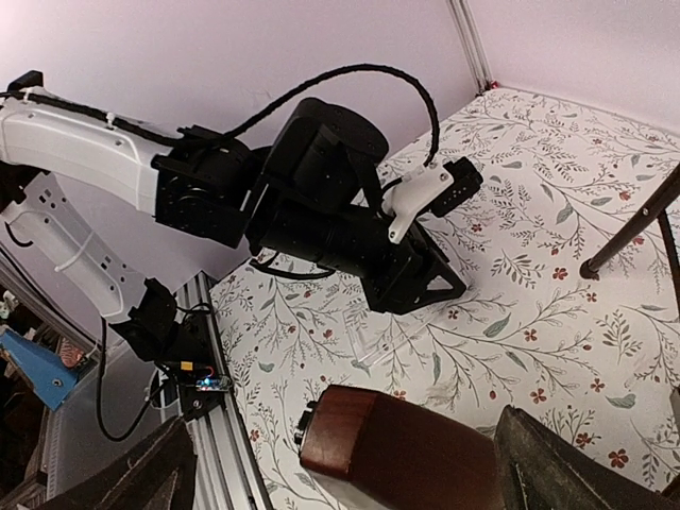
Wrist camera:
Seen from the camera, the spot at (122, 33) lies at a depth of 421 mm.
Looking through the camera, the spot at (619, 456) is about 194 mm away.
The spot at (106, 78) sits 444 mm from the camera.
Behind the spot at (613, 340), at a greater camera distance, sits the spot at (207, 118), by 294 mm.
